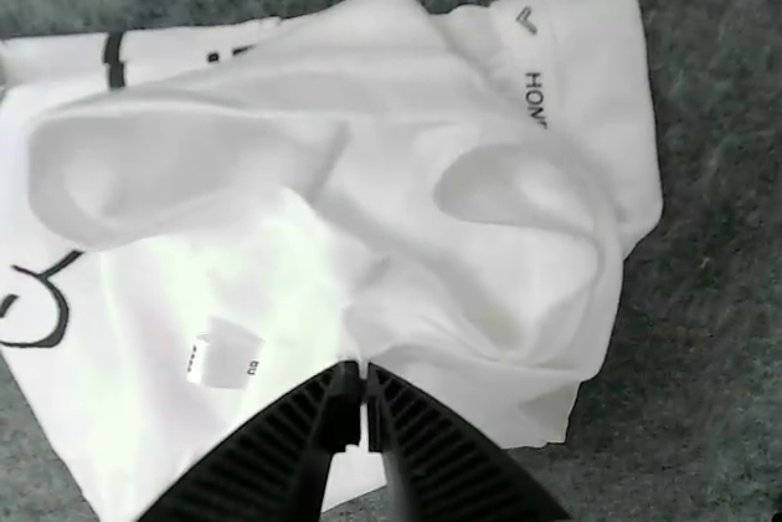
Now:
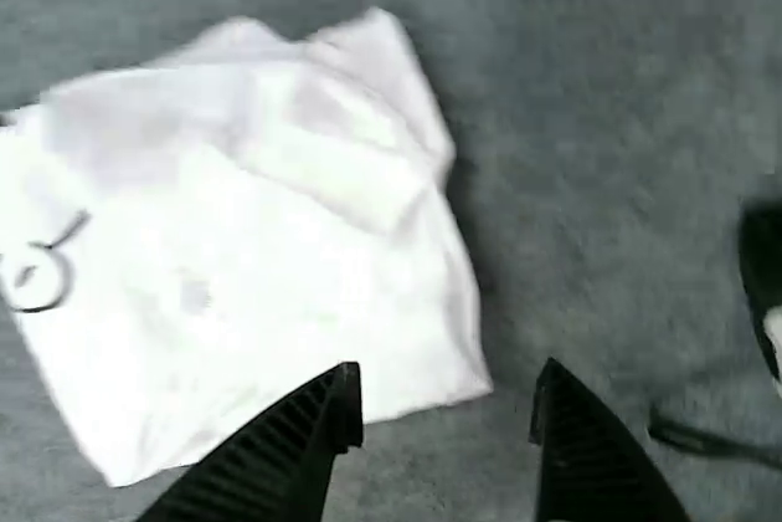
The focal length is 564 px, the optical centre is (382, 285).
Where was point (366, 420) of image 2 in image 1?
hidden
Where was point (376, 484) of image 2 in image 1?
out of view
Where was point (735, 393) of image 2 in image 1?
out of view
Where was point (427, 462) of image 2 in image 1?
hidden
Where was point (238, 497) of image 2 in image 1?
on the gripper
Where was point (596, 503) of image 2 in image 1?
on the gripper
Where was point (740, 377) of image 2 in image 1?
out of view
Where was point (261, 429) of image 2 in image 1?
on the gripper
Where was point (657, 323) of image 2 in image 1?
out of view
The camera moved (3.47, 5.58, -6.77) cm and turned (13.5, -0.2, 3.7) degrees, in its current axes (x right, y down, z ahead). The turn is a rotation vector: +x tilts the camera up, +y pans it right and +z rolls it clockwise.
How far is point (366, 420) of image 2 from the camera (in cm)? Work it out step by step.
Match in image 1: hidden, so can't triangulate
Depth by eye ≈ 24.5 cm
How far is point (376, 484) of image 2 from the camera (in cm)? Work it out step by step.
Match in image 1: out of view, so can't triangulate
Depth by eye ≈ 25.7 cm
